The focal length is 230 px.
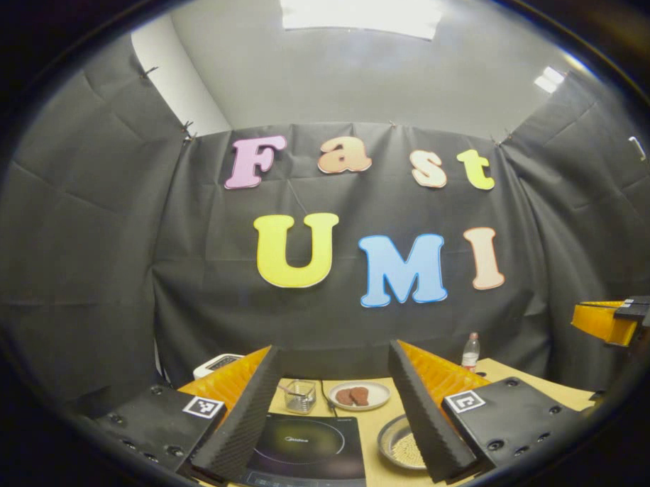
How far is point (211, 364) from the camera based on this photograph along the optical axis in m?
0.553

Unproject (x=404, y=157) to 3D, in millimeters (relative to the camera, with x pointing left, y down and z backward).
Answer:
(-419, -516, -1066)

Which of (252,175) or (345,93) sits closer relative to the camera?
(252,175)

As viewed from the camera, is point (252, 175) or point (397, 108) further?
point (397, 108)

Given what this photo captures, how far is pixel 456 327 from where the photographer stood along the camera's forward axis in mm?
800

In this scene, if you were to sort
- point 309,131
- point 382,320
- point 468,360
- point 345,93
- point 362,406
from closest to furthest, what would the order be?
point 362,406 < point 468,360 < point 382,320 < point 309,131 < point 345,93

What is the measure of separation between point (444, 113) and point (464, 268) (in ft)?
7.482

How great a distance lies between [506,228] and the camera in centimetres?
92.3

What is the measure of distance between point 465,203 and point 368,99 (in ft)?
6.310

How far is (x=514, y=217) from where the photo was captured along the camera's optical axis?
93.1 cm

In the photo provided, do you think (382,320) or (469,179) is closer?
(382,320)

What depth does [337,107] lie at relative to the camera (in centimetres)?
219.8

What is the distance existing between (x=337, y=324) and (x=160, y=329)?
2.770 feet

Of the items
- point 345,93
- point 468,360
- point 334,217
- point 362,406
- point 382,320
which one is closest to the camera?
point 362,406

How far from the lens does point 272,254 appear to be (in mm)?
918

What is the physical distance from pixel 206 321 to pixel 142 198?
2.377 feet

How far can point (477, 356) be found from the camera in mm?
596

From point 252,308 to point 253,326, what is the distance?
0.085 meters

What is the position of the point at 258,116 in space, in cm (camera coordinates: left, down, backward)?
(85.6, -185.9, -240.4)

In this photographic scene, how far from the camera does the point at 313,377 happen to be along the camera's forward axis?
783 millimetres

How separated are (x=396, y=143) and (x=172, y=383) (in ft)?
6.220

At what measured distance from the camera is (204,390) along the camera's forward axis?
7.6cm

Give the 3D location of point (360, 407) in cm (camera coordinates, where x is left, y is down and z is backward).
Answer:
(-10.6, 57.0, -51.6)
